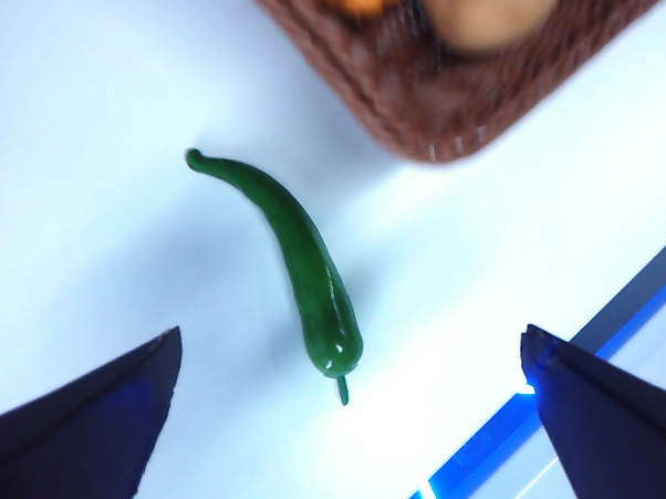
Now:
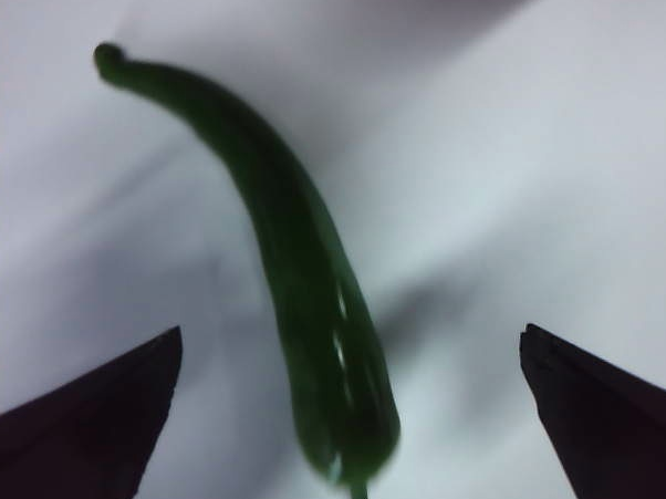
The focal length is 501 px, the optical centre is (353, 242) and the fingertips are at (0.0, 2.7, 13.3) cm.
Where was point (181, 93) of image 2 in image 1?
[236, 174]
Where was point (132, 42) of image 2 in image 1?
[203, 148]
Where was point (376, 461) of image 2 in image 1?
[350, 364]
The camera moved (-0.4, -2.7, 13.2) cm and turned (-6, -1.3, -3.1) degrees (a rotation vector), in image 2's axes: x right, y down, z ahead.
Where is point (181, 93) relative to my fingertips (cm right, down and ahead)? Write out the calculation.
Same point in image 1: (236, 174)
Lens distortion: small
With the camera's turn undone = (236, 174) rotated by (6, 1.3, 3.1) degrees = (251, 114)
Parallax in x = 251 - 181 = 70 px
Pixels from centre = 251 - 353 = -102 px
Depth = (focal length * move right - pixels from centre * move ahead) / parallax = (501 * (-0.4) - (-102) * 13.2) / 70 = (-200.4 - (-1346.4)) / 70 = 1146 / 70 = 16.4 cm
Right of the camera = (x - centre x) * depth / focal length = (181 - 353) * 16.4 / 501 = -5.6 cm
Down from the camera = (y - centre y) * depth / focal length = (93 - 242) * 16.4 / 501 = -4.9 cm
From the fingertips = (right, down, depth) - fingertips = (-5.6, -4.9, 16.4) - (0.0, 2.7, 13.3) = (-5.6, -7.6, 3.1) cm
Would the fingertips close on that exact spot? no
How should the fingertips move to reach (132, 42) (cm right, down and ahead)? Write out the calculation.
Same point in image 1: (203, 148)
Lens distortion: small
With the camera's turn undone = (203, 148) rotated by (6, 1.3, 3.1) degrees = (218, 85)
Parallax in x = 218 - 132 = 86 px
Pixels from centre = 218 - 353 = -135 px
Depth = (focal length * move right - pixels from centre * move ahead) / parallax = (501 * (-0.4) - (-135) * 13.2) / 86 = (-200.4 - (-1782)) / 86 = 1581.6 / 86 = 18.4 cm
Right of the camera = (x - centre x) * depth / focal length = (132 - 353) * 18.4 / 501 = -8.1 cm
Down from the camera = (y - centre y) * depth / focal length = (42 - 242) * 18.4 / 501 = -7.3 cm
From the fingertips = (right, down, depth) - fingertips = (-8.1, -7.3, 18.4) - (0.0, 2.7, 13.3) = (-8.1, -10.0, 5.1) cm
Would the fingertips close on that exact spot? no
